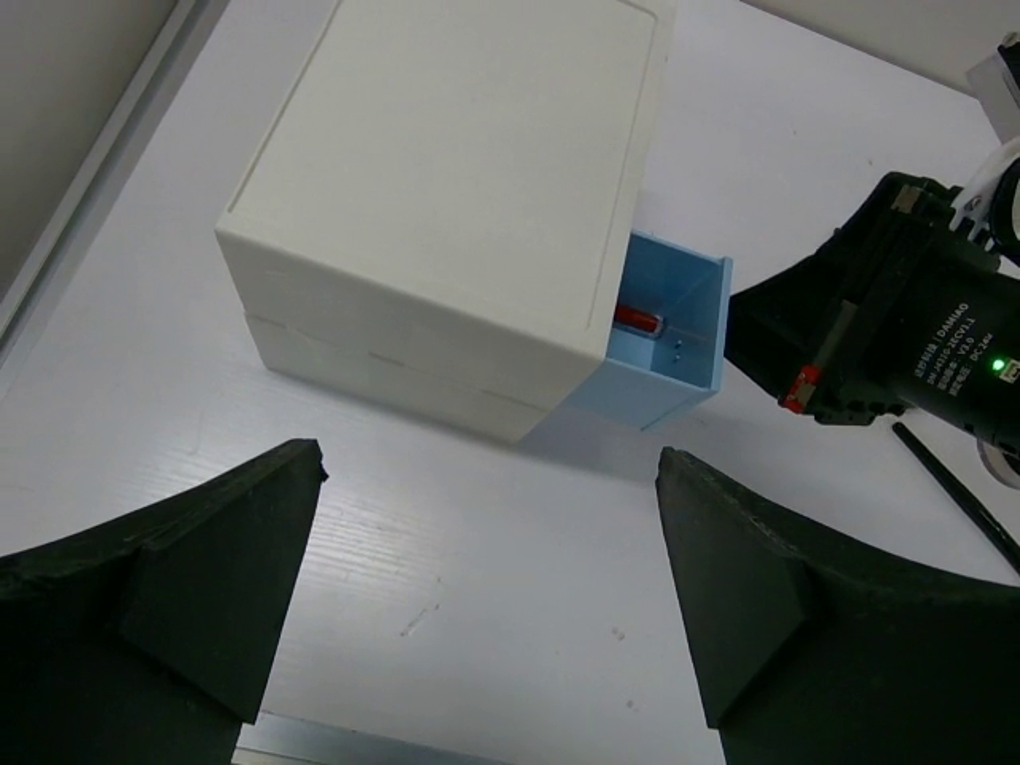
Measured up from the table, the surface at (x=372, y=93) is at 16.2 cm.
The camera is 39.4 cm above the table.
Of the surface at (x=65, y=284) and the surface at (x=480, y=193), the surface at (x=65, y=284) is lower.
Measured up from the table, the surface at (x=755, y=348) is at 15.6 cm.
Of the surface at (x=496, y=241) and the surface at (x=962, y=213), the surface at (x=962, y=213) is higher.
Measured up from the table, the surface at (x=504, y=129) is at 16.2 cm.
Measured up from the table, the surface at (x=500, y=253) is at 16.2 cm.
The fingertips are 25.0 cm off the table.
